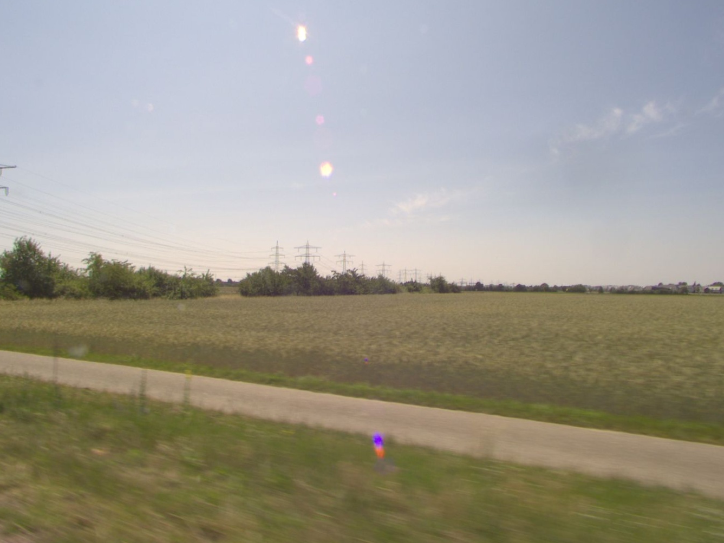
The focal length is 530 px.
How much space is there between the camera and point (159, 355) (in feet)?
57.0

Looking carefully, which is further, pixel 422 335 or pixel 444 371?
pixel 422 335

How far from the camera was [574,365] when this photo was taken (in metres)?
12.1

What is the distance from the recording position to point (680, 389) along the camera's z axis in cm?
1030

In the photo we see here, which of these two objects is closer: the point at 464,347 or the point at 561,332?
the point at 464,347

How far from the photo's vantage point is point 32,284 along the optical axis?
151 feet

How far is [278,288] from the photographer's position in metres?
76.1

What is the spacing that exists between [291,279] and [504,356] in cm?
6424

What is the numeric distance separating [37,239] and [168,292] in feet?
47.5

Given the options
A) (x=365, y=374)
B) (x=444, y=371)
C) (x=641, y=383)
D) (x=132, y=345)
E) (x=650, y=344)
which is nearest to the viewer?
(x=641, y=383)

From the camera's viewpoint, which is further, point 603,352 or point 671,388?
point 603,352

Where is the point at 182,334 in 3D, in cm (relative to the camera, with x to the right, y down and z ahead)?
(-587, 198, 1716)

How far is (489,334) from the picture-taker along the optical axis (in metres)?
17.8

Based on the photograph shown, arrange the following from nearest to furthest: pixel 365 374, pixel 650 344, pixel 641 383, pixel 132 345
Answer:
pixel 641 383 < pixel 365 374 < pixel 650 344 < pixel 132 345

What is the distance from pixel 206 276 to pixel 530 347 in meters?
62.9

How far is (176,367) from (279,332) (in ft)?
13.0

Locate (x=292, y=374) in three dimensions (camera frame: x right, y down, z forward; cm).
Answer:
(-194, 272, 1463)

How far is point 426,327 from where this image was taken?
21001mm

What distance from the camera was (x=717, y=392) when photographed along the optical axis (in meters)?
9.64

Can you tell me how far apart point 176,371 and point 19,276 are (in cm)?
3974

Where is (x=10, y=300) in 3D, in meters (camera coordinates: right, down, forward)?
(-26.33, 2.08, 38.95)

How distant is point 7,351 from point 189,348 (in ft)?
27.2

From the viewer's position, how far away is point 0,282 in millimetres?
48258
